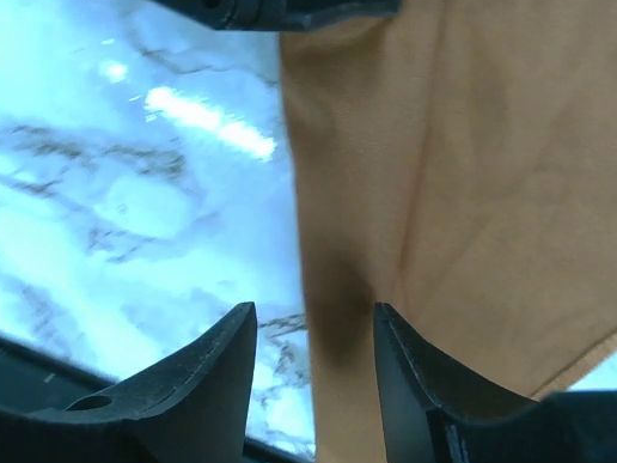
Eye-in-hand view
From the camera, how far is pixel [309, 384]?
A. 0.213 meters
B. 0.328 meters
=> A.
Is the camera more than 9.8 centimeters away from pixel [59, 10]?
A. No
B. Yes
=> B.
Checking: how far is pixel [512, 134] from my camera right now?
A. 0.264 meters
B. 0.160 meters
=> B.
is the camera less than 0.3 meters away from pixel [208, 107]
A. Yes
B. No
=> A.
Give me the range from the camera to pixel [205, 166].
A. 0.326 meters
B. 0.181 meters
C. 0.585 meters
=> B.
